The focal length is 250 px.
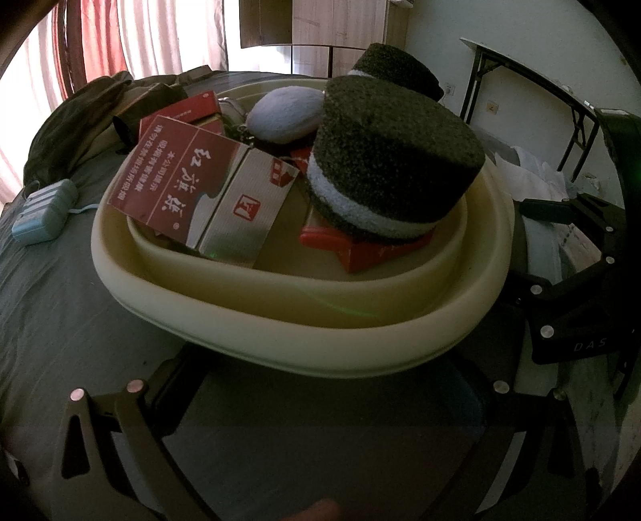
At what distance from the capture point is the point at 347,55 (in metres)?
1.243

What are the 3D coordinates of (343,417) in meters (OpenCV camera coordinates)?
(0.012, 0.062, 0.087)

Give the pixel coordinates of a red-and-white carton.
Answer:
[200,192]

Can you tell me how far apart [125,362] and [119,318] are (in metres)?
0.027

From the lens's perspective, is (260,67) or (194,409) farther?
(260,67)

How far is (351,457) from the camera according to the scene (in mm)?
76

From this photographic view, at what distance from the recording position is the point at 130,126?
19.5 centimetres

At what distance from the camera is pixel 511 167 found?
0.657ft

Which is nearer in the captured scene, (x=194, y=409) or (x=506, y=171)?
(x=194, y=409)

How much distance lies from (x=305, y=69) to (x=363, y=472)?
6.947 feet

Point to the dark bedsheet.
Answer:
[61,288]

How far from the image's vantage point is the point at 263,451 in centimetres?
7.7

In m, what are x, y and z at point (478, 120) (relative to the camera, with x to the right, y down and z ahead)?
(1.277, -1.133, 1.378)

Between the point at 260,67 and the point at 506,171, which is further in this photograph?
the point at 260,67

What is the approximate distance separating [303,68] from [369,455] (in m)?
2.127

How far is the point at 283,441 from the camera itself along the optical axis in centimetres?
8.0

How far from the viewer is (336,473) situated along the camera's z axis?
0.235ft

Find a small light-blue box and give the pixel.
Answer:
(44,210)

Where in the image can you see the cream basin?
[304, 344]

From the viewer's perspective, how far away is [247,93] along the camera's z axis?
0.197 metres

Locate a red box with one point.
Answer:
(360, 250)

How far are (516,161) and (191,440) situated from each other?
1.273 ft
